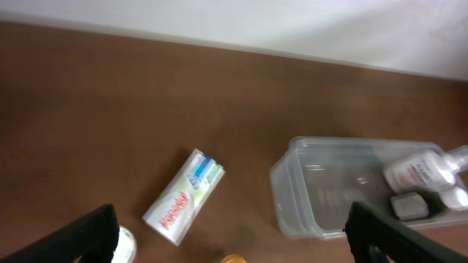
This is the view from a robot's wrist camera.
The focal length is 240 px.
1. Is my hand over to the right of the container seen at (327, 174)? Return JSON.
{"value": false}
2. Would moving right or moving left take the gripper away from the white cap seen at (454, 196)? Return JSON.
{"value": "left"}
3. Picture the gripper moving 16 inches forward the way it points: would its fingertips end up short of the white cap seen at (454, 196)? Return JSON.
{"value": false}
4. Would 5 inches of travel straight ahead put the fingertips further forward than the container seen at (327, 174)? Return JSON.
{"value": false}
